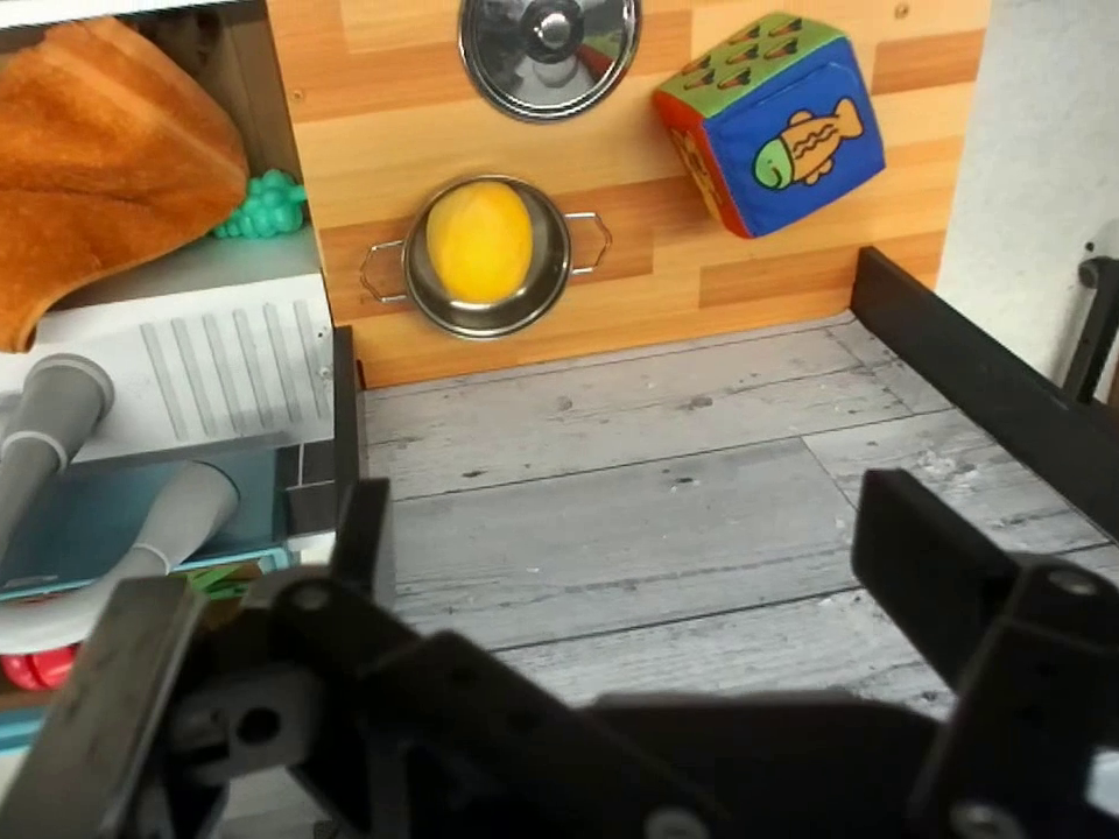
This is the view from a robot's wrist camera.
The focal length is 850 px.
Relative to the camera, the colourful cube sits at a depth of 40.6 centimetres.
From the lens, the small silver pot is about 50.9 centimetres away.
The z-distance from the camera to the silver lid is 46.1 centimetres.
